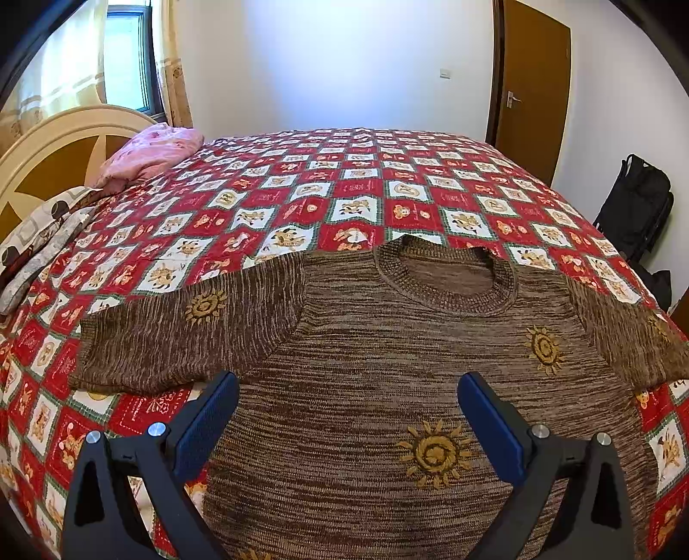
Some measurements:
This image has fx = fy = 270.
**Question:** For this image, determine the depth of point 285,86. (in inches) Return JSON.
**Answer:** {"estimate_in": 60.1}

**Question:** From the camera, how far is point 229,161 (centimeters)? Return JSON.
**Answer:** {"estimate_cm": 76.4}

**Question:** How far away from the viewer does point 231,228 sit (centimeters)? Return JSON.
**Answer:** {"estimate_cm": 41.1}

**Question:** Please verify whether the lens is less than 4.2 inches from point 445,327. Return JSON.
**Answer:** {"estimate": false}

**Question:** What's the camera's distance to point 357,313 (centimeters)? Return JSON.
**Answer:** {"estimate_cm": 25.1}

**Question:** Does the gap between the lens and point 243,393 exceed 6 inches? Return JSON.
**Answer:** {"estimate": true}

